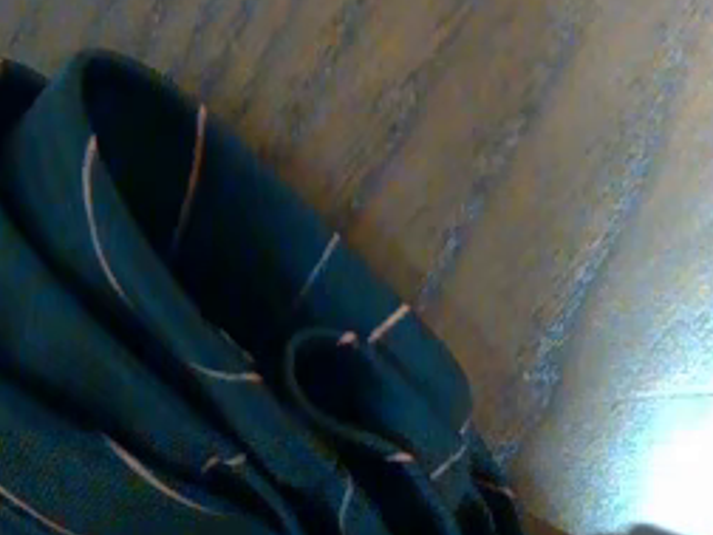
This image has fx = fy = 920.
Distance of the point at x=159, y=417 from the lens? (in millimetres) 89 mm.
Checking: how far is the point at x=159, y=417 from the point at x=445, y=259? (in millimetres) 32 mm.
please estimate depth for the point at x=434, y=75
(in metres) 0.088 m.
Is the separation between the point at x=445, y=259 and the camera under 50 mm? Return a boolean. False
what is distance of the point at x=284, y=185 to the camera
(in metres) 0.089 m.
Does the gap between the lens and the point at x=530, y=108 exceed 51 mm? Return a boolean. True
